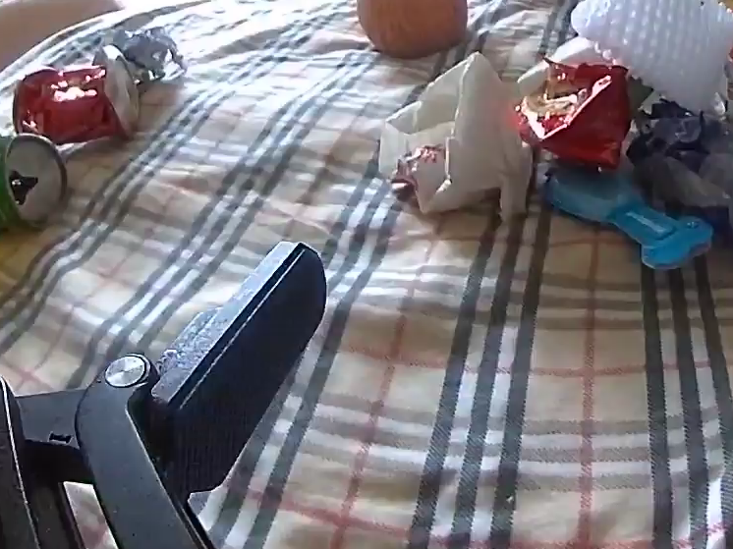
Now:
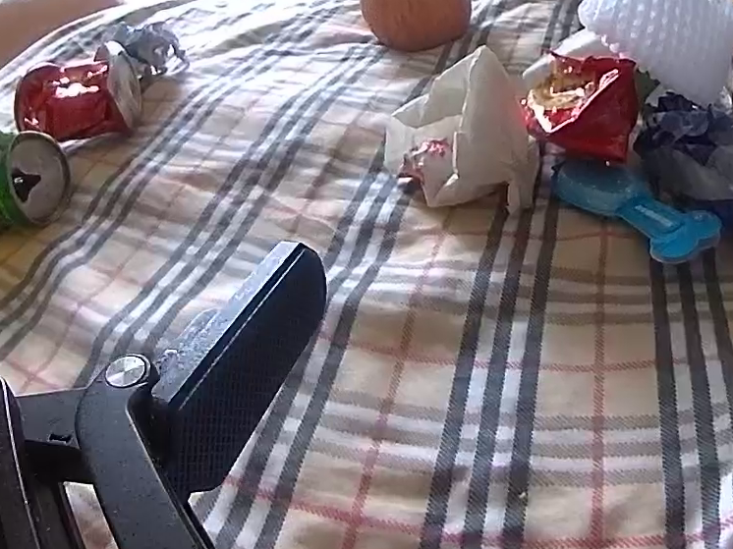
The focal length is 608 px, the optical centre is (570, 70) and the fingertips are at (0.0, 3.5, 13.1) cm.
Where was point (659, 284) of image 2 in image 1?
[650, 290]
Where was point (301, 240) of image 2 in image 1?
[299, 241]
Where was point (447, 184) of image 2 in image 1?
[440, 189]
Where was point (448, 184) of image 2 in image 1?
[441, 189]
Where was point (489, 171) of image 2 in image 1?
[481, 177]
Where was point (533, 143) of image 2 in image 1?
[526, 150]
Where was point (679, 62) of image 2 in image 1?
[671, 68]
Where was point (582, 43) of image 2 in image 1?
[575, 50]
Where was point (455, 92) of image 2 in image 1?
[448, 99]
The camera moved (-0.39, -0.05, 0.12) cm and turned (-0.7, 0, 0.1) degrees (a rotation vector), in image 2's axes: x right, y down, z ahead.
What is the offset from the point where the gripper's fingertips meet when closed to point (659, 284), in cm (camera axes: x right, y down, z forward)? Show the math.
Same point in image 1: (650, 290)
Lens distortion: small
With the camera's turn undone = (650, 290) rotated by (0.7, 0, -0.1) degrees = (650, 281)
Parallax in x = 650 - 659 = -9 px, too small to triangulate
Depth ≈ 26.4 cm
Right of the camera ≈ 4.1 cm
Down from the camera ≈ 9.8 cm
From the fingertips = (right, down, depth) - fingertips = (4.1, 9.8, 26.4) - (0.0, 3.5, 13.1) = (4.1, 6.3, 13.3) cm
Between the fingers? no
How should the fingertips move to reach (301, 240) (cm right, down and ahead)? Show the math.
Same point in image 1: (299, 241)
Lens distortion: too large to triangulate
Depth ≈ 27.7 cm
Right of the camera ≈ -13.6 cm
Down from the camera ≈ 8.6 cm
From the fingertips = (right, down, depth) - fingertips = (-13.6, 8.6, 27.7) - (0.0, 3.5, 13.1) = (-13.6, 5.1, 14.6) cm
Between the fingers? no
